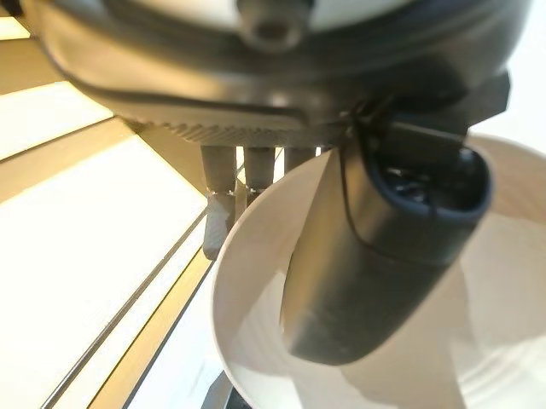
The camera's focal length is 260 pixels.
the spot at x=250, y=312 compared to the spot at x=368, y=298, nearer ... The spot at x=368, y=298.
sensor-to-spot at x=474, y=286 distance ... 5.0 inches.
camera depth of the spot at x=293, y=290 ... 2.9 inches.
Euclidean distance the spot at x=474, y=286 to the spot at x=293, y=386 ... 4.0 inches.
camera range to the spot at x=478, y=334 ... 4.9 inches.
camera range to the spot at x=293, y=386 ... 5.0 inches.
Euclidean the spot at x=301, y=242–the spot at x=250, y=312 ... 2.7 inches.
